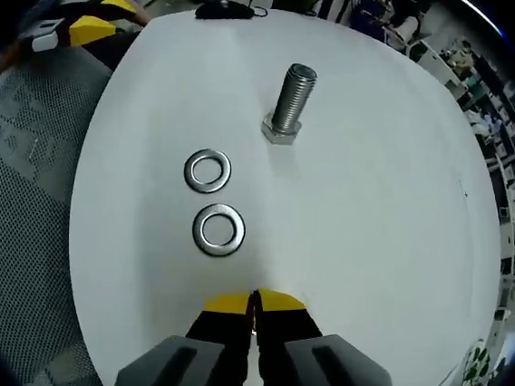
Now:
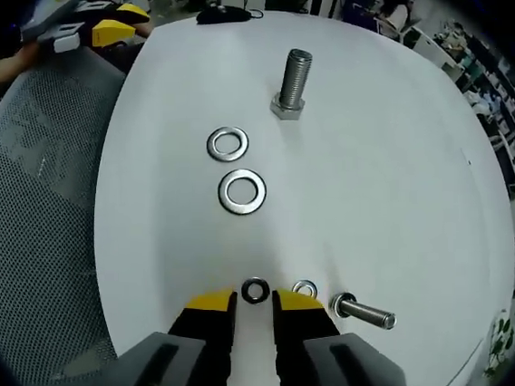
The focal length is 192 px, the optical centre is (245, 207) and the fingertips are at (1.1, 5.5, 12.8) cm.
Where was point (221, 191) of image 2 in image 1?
[196, 228]
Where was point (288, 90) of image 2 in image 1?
[284, 112]
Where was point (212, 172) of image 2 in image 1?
[188, 202]
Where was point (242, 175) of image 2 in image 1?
[220, 211]
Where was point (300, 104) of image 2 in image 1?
[295, 128]
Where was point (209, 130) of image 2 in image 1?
[189, 152]
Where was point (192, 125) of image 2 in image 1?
[174, 141]
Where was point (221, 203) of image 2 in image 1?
[196, 241]
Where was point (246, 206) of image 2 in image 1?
[222, 247]
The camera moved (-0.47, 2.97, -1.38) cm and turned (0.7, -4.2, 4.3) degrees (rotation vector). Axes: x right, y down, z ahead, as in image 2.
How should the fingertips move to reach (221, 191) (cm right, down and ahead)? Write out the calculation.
Same point in image 1: (196, 228)
Lens distortion: small
Corrected for the turn = (196, 228) rotated by (-0.7, 4.2, -4.3) degrees = (212, 233)
Disparity in y = 233 − 191 = 42 px
Pixels from centre = 233 − 207 = 26 px
Depth = (focal length × move down − pixels from centre × move ahead) ÷ disparity = (192 × 2.97 − 26 × (-1.38)) ÷ 42 = (570.24 − (-35.88)) ÷ 42 = 606.12 ÷ 42 = 14.4 cm
Right of the camera = (x − centre x) × depth ÷ focal length = (221 − 245) × 14.4 ÷ 192 = -1.8 cm
Down from the camera = (y − centre y) × depth ÷ focal length = (191 − 207) × 14.4 ÷ 192 = -1.2 cm
Offset = (right, down, depth) − fingertips = (-1.8, -1.2, 14.4) − (1.1, 5.5, 12.8) = (-2.9, -6.7, 1.6) cm
Between the fingers? no
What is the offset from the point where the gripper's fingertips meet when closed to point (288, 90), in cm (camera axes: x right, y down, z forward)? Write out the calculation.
Same point in image 1: (284, 112)
Lens distortion: too large to triangulate
Depth ≈ 13.7 cm
Right of the camera ≈ 3.6 cm
Down from the camera ≈ -9.9 cm
Offset = (right, down, depth) − fingertips = (3.6, -9.9, 13.7) − (1.1, 5.5, 12.8) = (2.5, -15.4, 0.9) cm
Between the fingers? no
